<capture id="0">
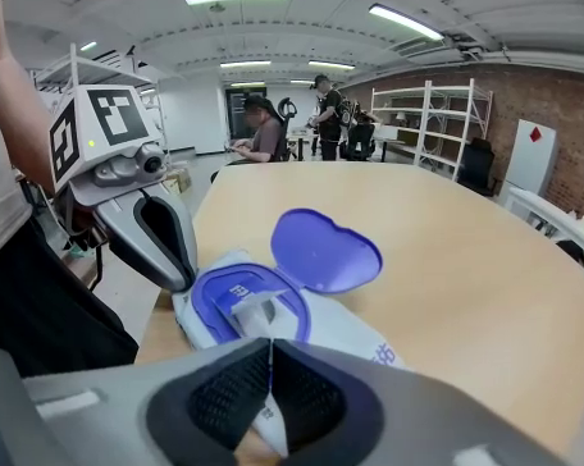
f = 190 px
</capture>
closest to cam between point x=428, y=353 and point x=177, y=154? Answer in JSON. {"estimate": "point x=428, y=353"}
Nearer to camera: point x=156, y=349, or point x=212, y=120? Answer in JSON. {"estimate": "point x=156, y=349"}
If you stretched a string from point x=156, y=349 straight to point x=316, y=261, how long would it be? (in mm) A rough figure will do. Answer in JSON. {"estimate_mm": 185}
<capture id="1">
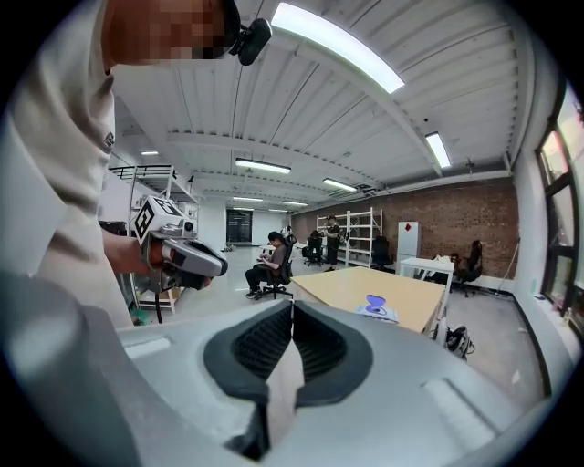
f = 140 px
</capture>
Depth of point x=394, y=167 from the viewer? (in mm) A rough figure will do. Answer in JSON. {"estimate_mm": 2954}
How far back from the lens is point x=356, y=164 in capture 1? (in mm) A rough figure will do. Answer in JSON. {"estimate_mm": 3150}
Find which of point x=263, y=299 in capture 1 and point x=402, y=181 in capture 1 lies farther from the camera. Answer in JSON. {"estimate": "point x=402, y=181 in capture 1"}
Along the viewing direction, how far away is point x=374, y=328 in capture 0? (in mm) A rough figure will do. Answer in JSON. {"estimate_mm": 177}
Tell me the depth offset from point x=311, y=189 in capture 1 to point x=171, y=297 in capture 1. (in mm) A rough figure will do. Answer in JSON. {"estimate_mm": -3762}
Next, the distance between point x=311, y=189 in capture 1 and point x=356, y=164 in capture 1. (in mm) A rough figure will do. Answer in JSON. {"estimate_mm": 2222}
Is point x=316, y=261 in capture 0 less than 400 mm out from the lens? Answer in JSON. {"estimate": true}
